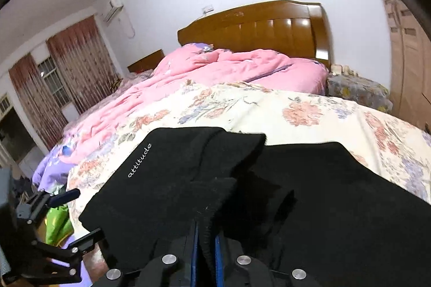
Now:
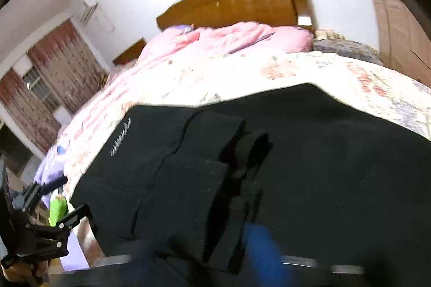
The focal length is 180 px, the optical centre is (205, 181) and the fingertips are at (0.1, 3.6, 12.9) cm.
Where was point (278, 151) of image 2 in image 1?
[302, 208]
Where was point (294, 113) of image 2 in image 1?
[318, 170]
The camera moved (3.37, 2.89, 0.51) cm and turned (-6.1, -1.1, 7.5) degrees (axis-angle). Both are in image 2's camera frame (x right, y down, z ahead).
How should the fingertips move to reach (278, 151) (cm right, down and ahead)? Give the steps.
Same point in image 1: (302, 208)
Lens distortion: too large to triangulate
Depth: about 16.3 cm
Right of the camera: about 7.2 cm
Down from the camera: about -2.9 cm
From the fingertips = (right, down, depth) - fingertips = (7.2, -2.9, 16.3) - (0.1, 3.6, 12.9) = (7.1, -6.5, 3.4) cm
Is that point where the fingertips would close? no
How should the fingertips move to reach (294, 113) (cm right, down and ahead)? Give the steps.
Same point in image 1: (318, 170)
Lens distortion: too large to triangulate
Depth: about 17.9 cm
Right of the camera: about 10.4 cm
Down from the camera: about -7.9 cm
From the fingertips = (right, down, depth) - fingertips = (10.4, -7.9, 17.9) - (0.1, 3.6, 12.9) = (10.3, -11.5, 5.0) cm
Is that point where the fingertips would close? no
